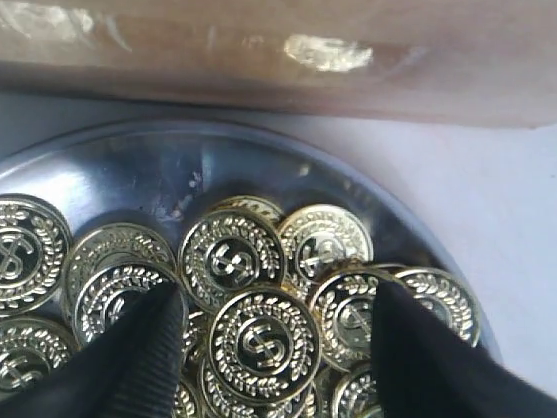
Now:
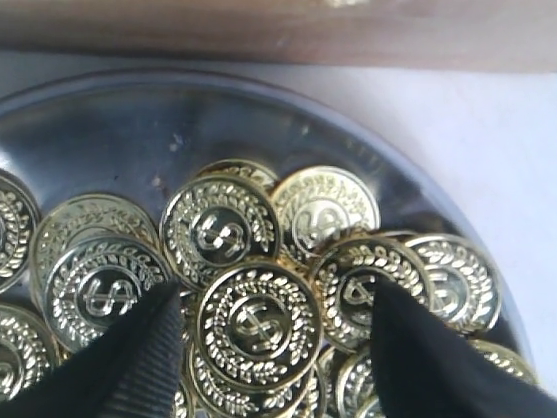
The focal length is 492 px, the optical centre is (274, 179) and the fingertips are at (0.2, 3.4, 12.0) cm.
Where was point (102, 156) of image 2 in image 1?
[130, 190]
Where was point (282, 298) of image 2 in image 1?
[285, 320]
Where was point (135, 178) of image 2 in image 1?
[157, 210]
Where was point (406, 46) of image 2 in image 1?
[398, 106]
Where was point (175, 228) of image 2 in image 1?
[191, 255]
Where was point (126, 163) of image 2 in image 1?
[150, 196]
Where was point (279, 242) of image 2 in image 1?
[283, 270]
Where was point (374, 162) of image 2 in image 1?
[368, 202]
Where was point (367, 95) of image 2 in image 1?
[364, 145]
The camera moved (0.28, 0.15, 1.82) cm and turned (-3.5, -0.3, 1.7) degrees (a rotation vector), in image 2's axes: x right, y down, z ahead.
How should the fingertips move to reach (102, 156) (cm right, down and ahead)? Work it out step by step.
In image 1: (130, 190)
Lens distortion: small
Without the rotation = (130, 190) rotated by (3.5, 0.3, -1.7) degrees = (133, 164)
Parallax in x = 133 - 102 = 31 px
Pixels from centre = 133 - 274 = -141 px
Depth = (focal length * move right - pixels from centre * move ahead) / parallax = (492 * 0.28 - (-141) * 1.82) / 31 = (137.76 - (-256.62)) / 31 = 394.38 / 31 = 12.7 cm
Right of the camera = (x - centre x) * depth / focal length = (102 - 274) * 12.7 / 492 = -4.4 cm
Down from the camera = (y - centre y) * depth / focal length = (156 - 179) * 12.7 / 492 = -0.6 cm
Offset = (right, down, depth) - fingertips = (-4.4, -0.6, 12.7) - (0.2, 3.4, 12.0) = (-4.6, -4.0, 0.7) cm
Would closing now pinch that exact spot? no
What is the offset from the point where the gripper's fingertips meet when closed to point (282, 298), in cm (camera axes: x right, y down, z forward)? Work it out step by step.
In image 1: (285, 320)
Lens distortion: small
Without the rotation = (285, 320) rotated by (3.5, 0.3, -1.7) degrees = (291, 288)
Parallax in y = 288 - 298 = -10 px
Pixels from centre = 288 - 179 = 109 px
Depth = (focal length * move down - pixels from centre * move ahead) / parallax = (492 * 0.15 - 109 * 1.82) / (-10) = (73.8 - 198.38) / (-10) = -124.58 / (-10) = 12.5 cm
Right of the camera = (x - centre x) * depth / focal length = (282 - 274) * 12.5 / 492 = 0.2 cm
Down from the camera = (y - centre y) * depth / focal length = (298 - 179) * 12.5 / 492 = 3.0 cm
Offset = (right, down, depth) - fingertips = (0.2, 3.0, 12.5) - (0.2, 3.4, 12.0) = (0.0, -0.4, 0.5) cm
Would closing now pinch that exact spot? maybe
